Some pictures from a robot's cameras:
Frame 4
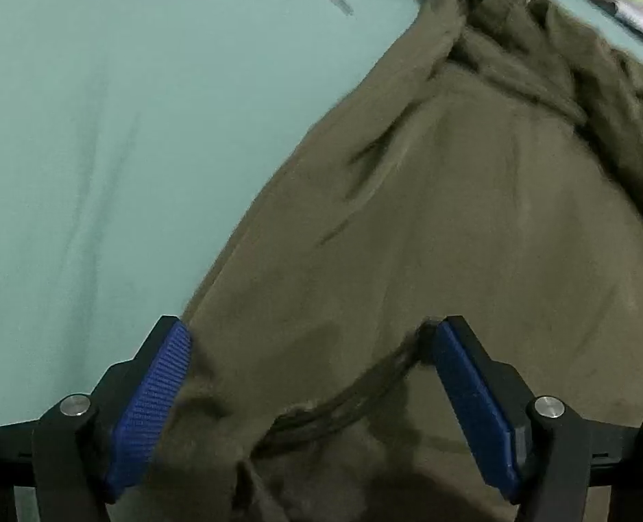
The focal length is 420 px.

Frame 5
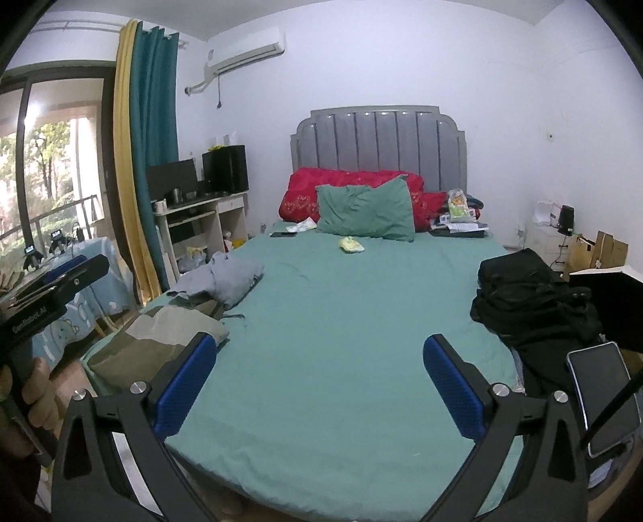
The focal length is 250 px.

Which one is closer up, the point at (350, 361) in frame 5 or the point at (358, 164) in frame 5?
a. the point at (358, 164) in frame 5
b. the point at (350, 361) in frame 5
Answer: b
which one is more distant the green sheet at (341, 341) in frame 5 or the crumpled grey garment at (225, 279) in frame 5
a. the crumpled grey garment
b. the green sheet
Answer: a
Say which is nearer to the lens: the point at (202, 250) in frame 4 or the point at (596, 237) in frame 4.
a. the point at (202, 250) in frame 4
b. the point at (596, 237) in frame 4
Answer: a
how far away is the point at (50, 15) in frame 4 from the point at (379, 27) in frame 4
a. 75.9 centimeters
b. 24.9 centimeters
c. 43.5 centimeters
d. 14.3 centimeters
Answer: b
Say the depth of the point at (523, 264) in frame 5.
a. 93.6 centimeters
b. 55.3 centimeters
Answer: b
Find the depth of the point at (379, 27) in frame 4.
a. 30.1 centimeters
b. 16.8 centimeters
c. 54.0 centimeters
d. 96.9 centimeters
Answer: a
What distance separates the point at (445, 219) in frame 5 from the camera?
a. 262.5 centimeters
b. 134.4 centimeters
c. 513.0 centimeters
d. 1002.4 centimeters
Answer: b
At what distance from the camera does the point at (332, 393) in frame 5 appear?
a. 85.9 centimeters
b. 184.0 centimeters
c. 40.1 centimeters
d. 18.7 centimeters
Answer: c
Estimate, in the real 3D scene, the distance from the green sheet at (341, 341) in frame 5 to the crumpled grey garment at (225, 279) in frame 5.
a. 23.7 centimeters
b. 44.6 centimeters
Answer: b
